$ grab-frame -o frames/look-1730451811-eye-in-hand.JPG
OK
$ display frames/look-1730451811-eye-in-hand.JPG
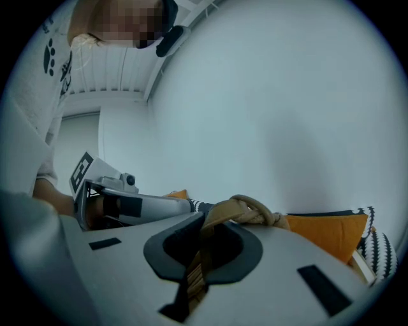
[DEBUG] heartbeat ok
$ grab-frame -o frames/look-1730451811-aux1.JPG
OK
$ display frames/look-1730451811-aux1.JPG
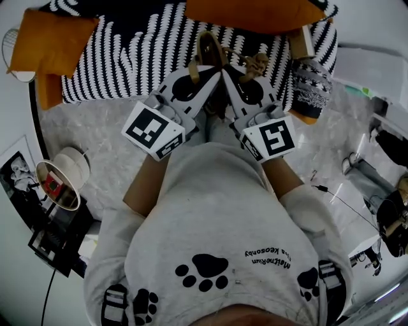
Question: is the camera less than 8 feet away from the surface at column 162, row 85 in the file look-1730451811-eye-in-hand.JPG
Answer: yes

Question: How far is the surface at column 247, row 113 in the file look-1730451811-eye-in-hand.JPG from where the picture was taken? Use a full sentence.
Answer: The image puts the surface at column 247, row 113 in the file look-1730451811-eye-in-hand.JPG at a depth of 1.8 feet.

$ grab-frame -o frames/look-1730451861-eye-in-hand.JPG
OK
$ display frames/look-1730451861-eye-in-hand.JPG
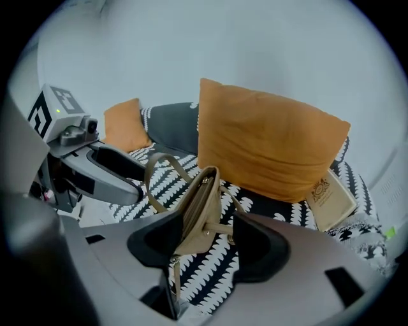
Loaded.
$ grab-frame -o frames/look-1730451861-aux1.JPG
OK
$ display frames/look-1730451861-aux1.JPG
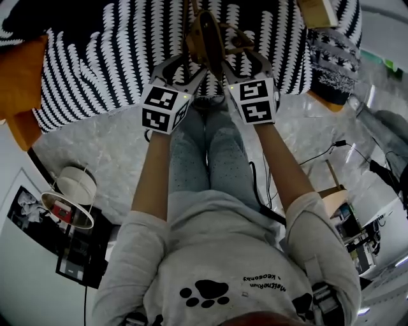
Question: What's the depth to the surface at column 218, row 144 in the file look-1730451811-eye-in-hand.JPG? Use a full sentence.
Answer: Seen from the camera, the surface at column 218, row 144 in the file look-1730451811-eye-in-hand.JPG lies at a depth of 2.4 feet.

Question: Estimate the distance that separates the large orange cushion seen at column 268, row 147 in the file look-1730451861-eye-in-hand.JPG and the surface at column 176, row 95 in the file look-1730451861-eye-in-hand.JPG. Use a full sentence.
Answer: A straight line from the large orange cushion seen at column 268, row 147 in the file look-1730451861-eye-in-hand.JPG to the surface at column 176, row 95 in the file look-1730451861-eye-in-hand.JPG would be 2.2 feet long.

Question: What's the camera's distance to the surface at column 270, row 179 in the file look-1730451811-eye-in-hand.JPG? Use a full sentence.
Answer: The distance from the camera to the surface at column 270, row 179 in the file look-1730451811-eye-in-hand.JPG comes out to 1.6 feet.

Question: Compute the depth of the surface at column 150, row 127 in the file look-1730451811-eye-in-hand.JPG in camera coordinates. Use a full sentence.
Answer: Measured from the camera, the surface at column 150, row 127 in the file look-1730451811-eye-in-hand.JPG is 6.1 feet away.

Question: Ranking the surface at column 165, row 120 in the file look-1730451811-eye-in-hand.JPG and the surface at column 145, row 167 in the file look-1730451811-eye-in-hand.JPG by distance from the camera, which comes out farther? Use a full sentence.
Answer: Depth comparison of the surface at column 165, row 120 in the file look-1730451811-eye-in-hand.JPG and the surface at column 145, row 167 in the file look-1730451811-eye-in-hand.JPG: the farther is the surface at column 145, row 167 in the file look-1730451811-eye-in-hand.JPG.

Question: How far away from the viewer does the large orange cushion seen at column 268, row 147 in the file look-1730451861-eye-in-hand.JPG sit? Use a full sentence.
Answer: Measured from the camera, the large orange cushion seen at column 268, row 147 in the file look-1730451861-eye-in-hand.JPG is 0.8 feet away.

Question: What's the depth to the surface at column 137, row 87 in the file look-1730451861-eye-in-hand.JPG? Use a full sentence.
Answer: The surface at column 137, row 87 in the file look-1730451861-eye-in-hand.JPG is at a depth of 2.2 feet.

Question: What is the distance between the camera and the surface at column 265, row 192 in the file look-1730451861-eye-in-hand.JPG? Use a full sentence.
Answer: The camera sees the surface at column 265, row 192 in the file look-1730451861-eye-in-hand.JPG at a depth of 1.2 feet.

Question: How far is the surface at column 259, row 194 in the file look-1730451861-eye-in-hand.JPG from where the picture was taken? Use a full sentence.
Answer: From the lens, the surface at column 259, row 194 in the file look-1730451861-eye-in-hand.JPG is about 1.2 feet away.

